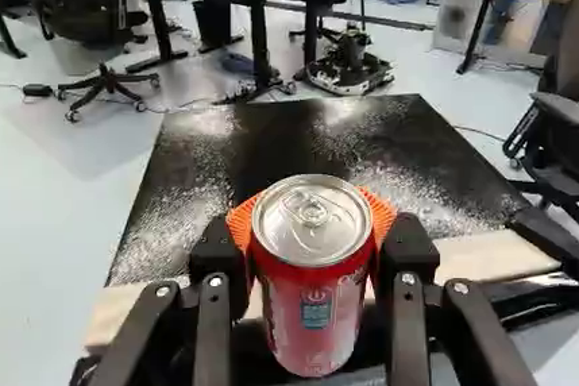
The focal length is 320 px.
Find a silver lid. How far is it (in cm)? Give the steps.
Position in the image: (319, 223)
Endpoints: (253, 220), (371, 220)
Size in pixels = 371 - 253 = 118 px
Physical size ≈ 5.5 cm
Depth = focal length × physical size / size in pixels = 320 × 5.5 / 118 = 14.9 cm
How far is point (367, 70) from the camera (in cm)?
250.7
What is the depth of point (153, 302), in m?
0.117
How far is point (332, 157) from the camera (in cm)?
44.8
